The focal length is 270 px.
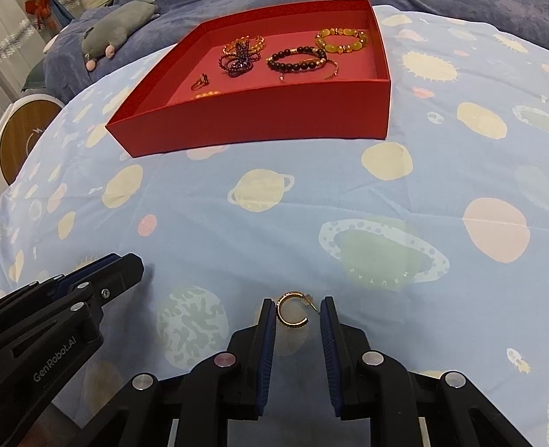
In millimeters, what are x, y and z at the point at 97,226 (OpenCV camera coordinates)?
(-166, 0, 215)

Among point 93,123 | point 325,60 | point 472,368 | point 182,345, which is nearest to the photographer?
point 472,368

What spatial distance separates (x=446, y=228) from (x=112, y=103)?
480 mm

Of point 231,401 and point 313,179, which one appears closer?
point 231,401

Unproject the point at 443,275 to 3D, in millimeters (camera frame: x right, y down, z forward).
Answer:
(89, 27, 121)

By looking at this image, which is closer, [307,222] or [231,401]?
[231,401]

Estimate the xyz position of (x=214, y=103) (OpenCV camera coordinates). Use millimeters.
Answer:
(-43, -84, 176)

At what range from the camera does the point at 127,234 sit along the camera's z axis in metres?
0.197

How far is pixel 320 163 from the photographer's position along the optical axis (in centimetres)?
17.9

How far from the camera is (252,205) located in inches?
6.92

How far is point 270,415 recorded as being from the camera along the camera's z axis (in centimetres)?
11.0

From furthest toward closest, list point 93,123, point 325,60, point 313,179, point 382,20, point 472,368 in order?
point 93,123 > point 382,20 > point 325,60 > point 313,179 > point 472,368

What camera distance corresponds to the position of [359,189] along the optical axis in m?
0.161

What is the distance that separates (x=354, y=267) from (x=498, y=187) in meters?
0.116

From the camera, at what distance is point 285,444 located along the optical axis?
100 millimetres

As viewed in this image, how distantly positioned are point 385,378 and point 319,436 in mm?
70

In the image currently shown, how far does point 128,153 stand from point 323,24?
11.55 inches

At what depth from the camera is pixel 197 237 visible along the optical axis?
17.5 centimetres

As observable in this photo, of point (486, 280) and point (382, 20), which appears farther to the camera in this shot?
point (382, 20)

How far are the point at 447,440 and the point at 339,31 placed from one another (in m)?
0.389

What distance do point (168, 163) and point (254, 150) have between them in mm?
82

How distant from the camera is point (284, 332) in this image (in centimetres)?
13.1

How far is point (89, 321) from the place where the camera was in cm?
8.4
